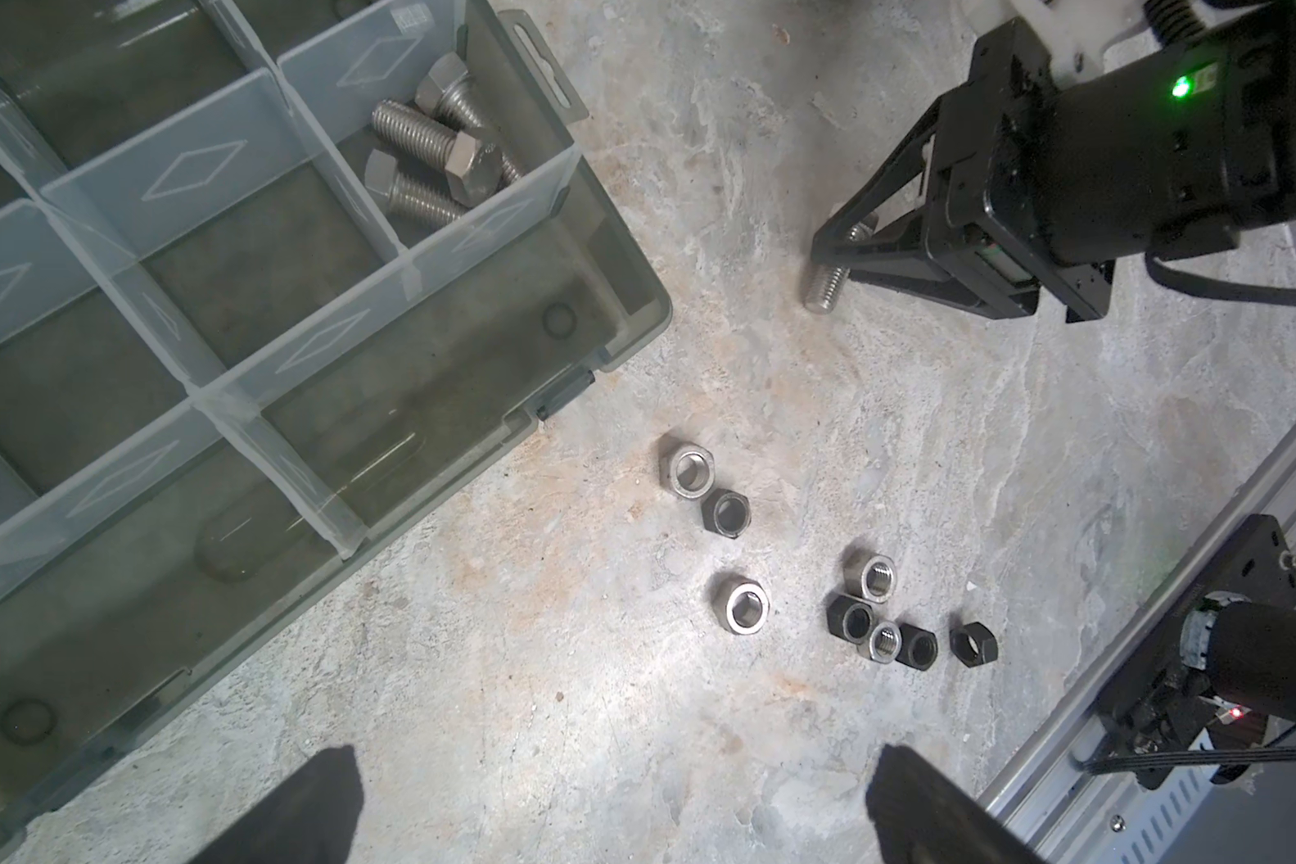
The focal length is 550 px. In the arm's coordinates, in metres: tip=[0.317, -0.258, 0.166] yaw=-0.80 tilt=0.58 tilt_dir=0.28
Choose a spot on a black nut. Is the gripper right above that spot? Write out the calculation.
Black nut: at (973, 641)
Where the gripper would land: (505, 595)
Offset right in the image ≈ 0.259 m
Offset up in the image ≈ -0.038 m
Image right, in the arm's axes = (cos(yaw), sin(yaw)) = (cos(-0.80), sin(-0.80)) = (0.697, -0.717)
Image up, in the arm's axes = (-sin(yaw), cos(yaw)) = (0.717, 0.697)
Move = offset right × image right + offset up × image up = 0.259 × (0.697, -0.717) + (-0.038) × (0.717, 0.697) = (0.153, -0.212) m
New position = tip + move = (0.317, -0.258) + (0.153, -0.212) = (0.470, -0.470) m
Distance to move = √(0.153² + (-0.212)²) = 0.261 m
Lined up (within 0.02 m)? 0.261 ≥ 0.02, so no
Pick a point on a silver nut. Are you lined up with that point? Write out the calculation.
Silver nut: at (688, 463)
Where the gripper would land: (505, 595)
Offset right in the image ≈ 0.088 m
Offset up in the image ≈ 0.054 m
Image right, in the arm's axes = (cos(yaw), sin(yaw)) = (cos(-0.80), sin(-0.80)) = (0.697, -0.717)
Image up, in the arm's axes = (-sin(yaw), cos(yaw)) = (0.717, 0.697)
Move = offset right × image right + offset up × image up = 0.088 × (0.697, -0.717) + 0.054 × (0.717, 0.697) = (0.100, -0.025) m
New position = tip + move = (0.317, -0.258) + (0.100, -0.025) = (0.417, -0.283) m
Distance to move = √(0.100² + (-0.025)²) = 0.103 m
Lined up (within 0.02 m)? 0.103 ≥ 0.02, so no
